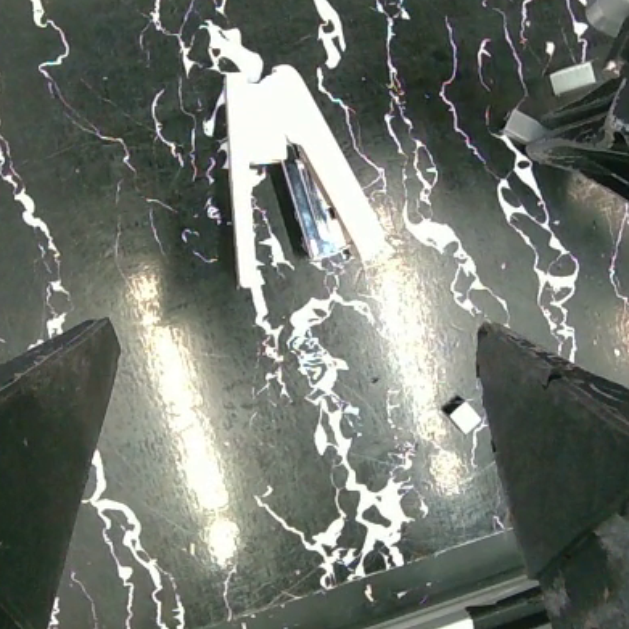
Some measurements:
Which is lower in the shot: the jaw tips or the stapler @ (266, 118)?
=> the jaw tips
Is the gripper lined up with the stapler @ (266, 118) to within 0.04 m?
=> nope
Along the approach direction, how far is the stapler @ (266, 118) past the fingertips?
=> approx. 16.5 cm
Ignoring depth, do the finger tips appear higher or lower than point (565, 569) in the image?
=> higher
